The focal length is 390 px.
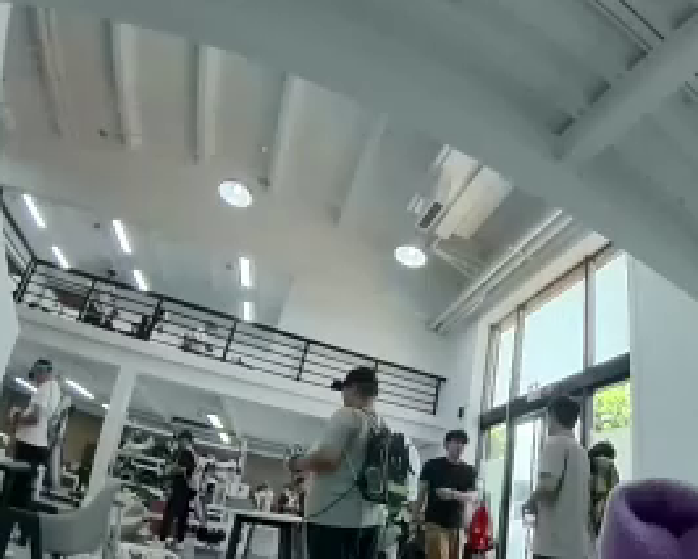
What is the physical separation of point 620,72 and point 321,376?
21.451 ft

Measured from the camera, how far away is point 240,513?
2.218 meters

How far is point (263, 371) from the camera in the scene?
23.221 ft

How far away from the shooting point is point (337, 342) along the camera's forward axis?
7.822 meters

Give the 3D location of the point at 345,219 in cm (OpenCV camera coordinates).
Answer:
(-9.0, -115.8, 835.6)

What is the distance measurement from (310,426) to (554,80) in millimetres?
6706

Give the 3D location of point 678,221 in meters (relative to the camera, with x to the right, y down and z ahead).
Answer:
(1.845, -0.488, 1.868)

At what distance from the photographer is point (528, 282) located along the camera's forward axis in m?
6.094

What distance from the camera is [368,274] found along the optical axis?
27.421ft

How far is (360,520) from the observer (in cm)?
209.3

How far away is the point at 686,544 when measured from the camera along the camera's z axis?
2.97 inches

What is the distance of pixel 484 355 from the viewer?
684.8cm

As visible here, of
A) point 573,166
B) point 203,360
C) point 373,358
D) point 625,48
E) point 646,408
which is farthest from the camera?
point 373,358

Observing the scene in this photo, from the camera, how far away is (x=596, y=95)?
165.5cm

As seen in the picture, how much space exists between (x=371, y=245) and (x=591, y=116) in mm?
6971

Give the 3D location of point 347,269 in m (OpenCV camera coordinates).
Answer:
(-0.025, -0.202, 8.319)

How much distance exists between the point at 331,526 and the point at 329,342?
5732 mm

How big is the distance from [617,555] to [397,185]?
733.7cm

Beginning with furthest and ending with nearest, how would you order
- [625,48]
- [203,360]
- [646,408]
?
[203,360] > [646,408] > [625,48]

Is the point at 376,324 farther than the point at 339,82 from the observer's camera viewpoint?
Yes

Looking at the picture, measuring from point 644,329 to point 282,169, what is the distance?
667.8 centimetres

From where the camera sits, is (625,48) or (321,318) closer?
(625,48)

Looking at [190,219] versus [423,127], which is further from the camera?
[190,219]
